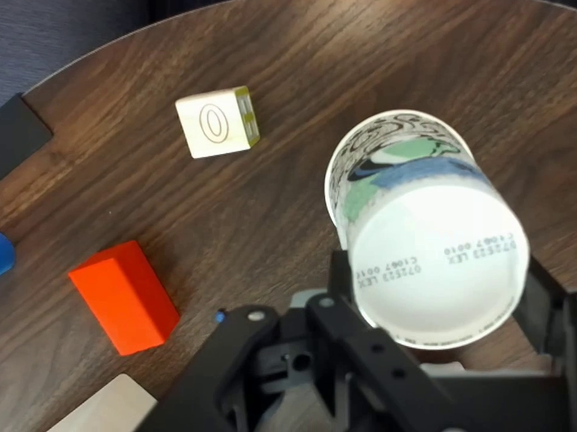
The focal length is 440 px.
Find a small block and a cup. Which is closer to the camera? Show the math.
Small block: pixel (218, 119), depth: about 21.9 cm
Cup: pixel (432, 236), depth: about 14.8 cm
Depths: 14.8 < 21.9
Closer to the camera: cup
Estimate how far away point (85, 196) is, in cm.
26.0
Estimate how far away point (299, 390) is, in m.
0.308
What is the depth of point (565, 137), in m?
0.253
